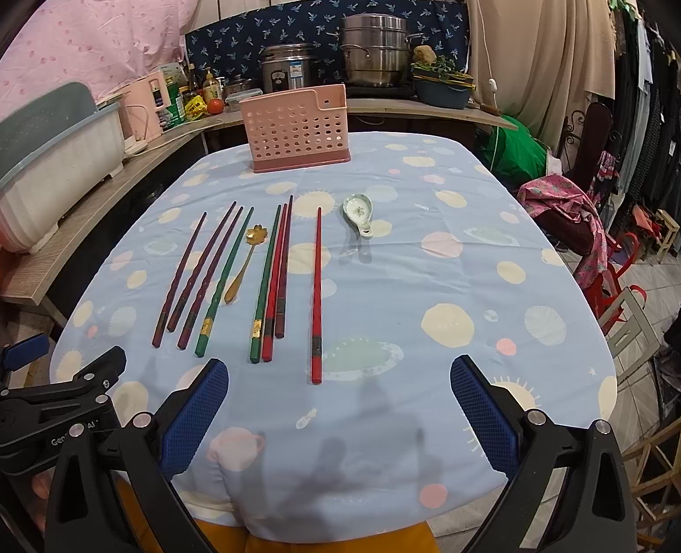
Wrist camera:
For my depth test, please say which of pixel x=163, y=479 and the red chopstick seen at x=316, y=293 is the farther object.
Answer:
the red chopstick seen at x=316, y=293
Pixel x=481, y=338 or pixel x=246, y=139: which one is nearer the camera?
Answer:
pixel x=481, y=338
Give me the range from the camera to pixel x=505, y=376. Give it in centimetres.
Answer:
18 cm
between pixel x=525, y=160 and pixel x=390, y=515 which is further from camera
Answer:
pixel x=525, y=160
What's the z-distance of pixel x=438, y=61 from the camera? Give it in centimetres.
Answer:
69 cm
